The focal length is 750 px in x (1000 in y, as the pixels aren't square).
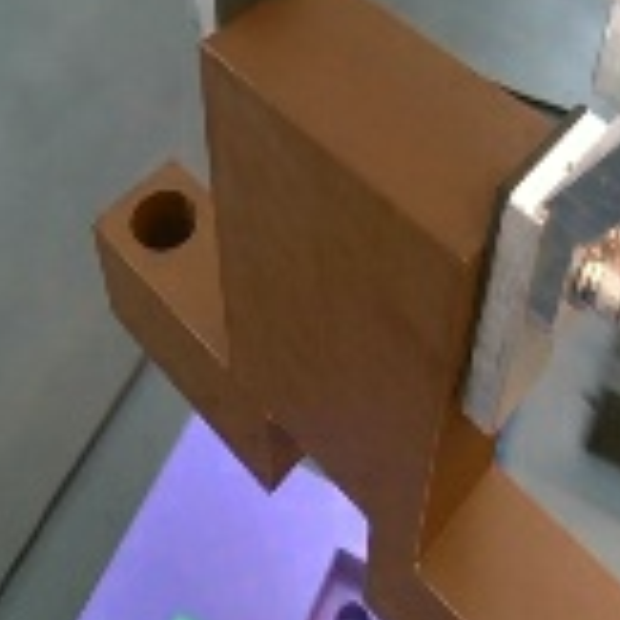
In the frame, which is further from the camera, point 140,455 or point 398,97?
point 140,455

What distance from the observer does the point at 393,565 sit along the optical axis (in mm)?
178

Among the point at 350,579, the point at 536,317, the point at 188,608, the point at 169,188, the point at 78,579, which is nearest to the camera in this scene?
the point at 536,317

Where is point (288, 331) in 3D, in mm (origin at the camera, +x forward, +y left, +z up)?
(167, 5, -4)

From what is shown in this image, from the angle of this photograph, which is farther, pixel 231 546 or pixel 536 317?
pixel 231 546

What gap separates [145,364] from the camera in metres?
0.498

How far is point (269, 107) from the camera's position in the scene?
138 mm

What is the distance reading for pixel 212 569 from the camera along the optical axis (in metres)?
0.362

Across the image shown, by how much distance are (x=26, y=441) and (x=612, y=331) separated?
38.0 cm

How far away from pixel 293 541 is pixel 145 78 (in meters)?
0.275

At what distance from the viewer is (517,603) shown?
168mm

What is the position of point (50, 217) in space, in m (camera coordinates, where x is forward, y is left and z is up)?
(0.460, 0.158, 0.042)

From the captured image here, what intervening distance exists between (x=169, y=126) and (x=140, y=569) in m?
0.254

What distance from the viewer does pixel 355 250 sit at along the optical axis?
13.6 centimetres

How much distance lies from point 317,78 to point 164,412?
14.17 inches

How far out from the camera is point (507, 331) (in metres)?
0.123

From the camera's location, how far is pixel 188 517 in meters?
0.378

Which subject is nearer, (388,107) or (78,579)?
(388,107)

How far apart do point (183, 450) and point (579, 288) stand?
31.0 centimetres

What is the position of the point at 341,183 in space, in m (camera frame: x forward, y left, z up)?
(0.131, -0.005, 0.016)

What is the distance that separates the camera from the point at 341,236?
0.137 m

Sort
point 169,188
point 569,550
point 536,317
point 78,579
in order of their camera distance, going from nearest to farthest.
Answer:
point 536,317
point 569,550
point 169,188
point 78,579

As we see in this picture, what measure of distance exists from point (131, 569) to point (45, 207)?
0.610 feet
